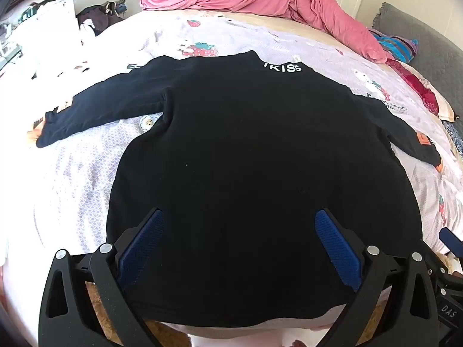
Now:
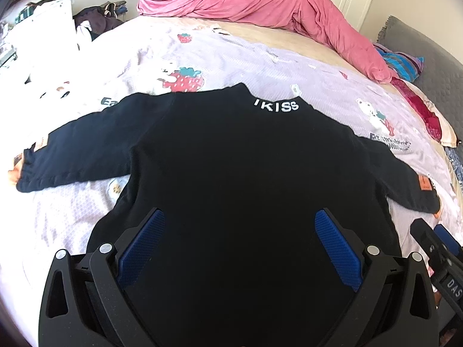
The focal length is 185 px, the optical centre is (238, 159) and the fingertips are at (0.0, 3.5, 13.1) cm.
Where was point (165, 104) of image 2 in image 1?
[187, 65]
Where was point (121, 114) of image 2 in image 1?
[150, 70]
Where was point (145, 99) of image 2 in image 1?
[170, 60]
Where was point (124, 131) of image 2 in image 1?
[155, 81]
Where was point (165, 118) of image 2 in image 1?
[191, 72]
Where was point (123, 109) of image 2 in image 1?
[151, 67]
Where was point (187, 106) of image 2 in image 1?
[207, 65]
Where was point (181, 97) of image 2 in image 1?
[201, 59]
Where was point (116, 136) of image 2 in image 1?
[148, 86]
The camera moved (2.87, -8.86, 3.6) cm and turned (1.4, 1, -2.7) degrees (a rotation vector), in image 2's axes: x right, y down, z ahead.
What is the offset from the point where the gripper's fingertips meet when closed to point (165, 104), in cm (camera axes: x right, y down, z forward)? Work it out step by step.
Same point in image 1: (187, 65)
Lens distortion: too large to triangulate
Estimated depth ≈ 27.4 cm
Right of the camera ≈ -11.9 cm
Down from the camera ≈ -8.9 cm
Offset = (right, down, depth) - fingertips = (-11.9, -8.9, 27.4) - (0.0, 3.5, 13.1) = (-11.9, -12.4, 14.3) cm
Between the fingers? no
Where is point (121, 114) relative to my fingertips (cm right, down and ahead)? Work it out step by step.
Same point in image 1: (150, 70)
Lens distortion: too large to triangulate
Estimated depth ≈ 24.2 cm
Right of the camera ≈ -18.3 cm
Down from the camera ≈ -7.2 cm
Offset = (right, down, depth) - fingertips = (-18.3, -7.2, 24.2) - (0.0, 3.5, 13.1) = (-18.3, -10.7, 11.1) cm
Between the fingers? no
